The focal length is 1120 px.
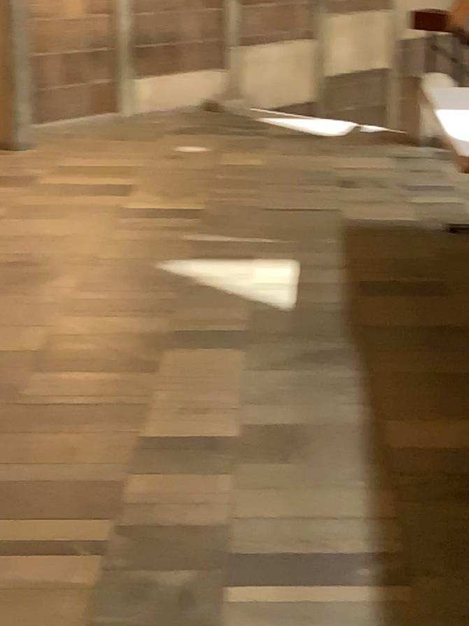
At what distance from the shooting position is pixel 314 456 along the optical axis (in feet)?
11.1

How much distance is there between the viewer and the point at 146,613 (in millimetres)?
2668

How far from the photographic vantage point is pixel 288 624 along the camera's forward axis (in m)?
2.62

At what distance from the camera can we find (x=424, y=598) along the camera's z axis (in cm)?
270

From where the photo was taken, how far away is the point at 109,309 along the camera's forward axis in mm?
4571

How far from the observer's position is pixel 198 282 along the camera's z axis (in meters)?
4.86

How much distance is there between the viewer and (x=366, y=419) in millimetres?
3606

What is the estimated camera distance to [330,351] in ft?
13.6

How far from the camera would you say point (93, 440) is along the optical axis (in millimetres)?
3494
